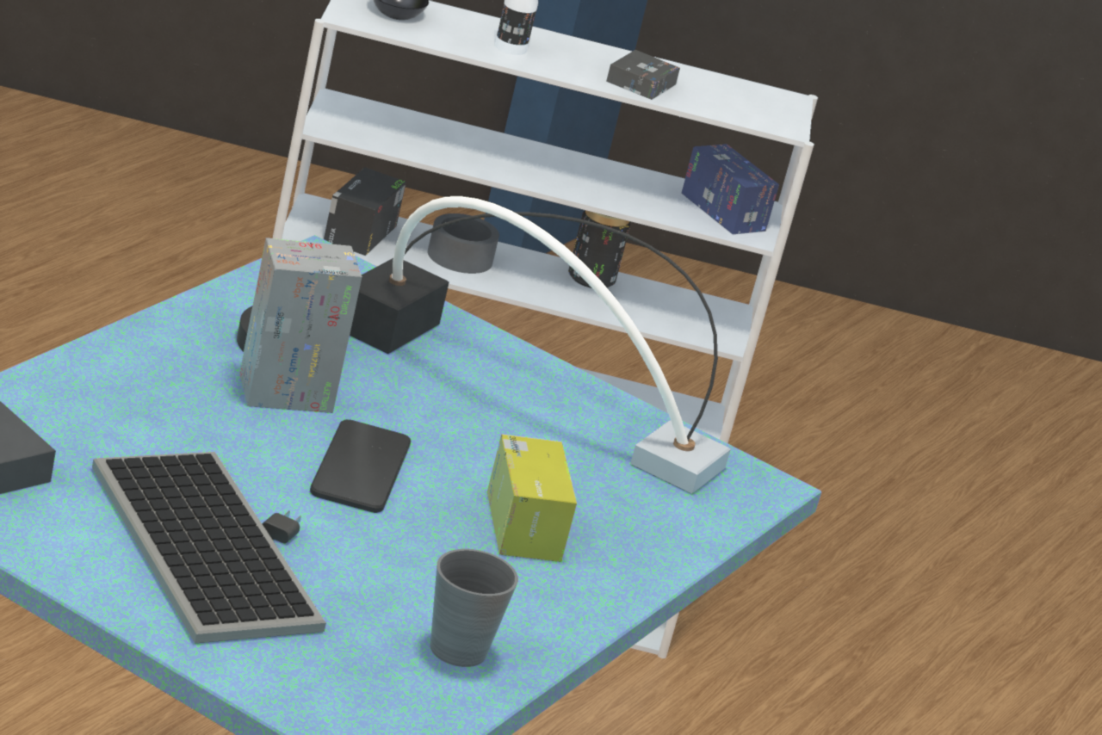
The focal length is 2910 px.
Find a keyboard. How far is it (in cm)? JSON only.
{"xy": [207, 547], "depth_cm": 278.4}
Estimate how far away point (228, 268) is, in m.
5.29
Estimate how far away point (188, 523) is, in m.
2.81
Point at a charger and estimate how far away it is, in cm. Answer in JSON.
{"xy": [281, 527], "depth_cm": 284.7}
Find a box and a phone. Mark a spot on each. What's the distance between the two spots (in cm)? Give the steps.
Box: pixel (300, 325), depth ≈ 303.2 cm
Phone: pixel (361, 466), depth ≈ 299.7 cm
Difference across the image ≈ 15.9 cm
Depth difference = 303.2 - 299.7 = 3.5 cm
Distance = sqrt(difference across the image^2 + depth difference^2) = sqrt(15.9^2 + 3.5^2) = 16.3 cm
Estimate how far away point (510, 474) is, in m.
2.92
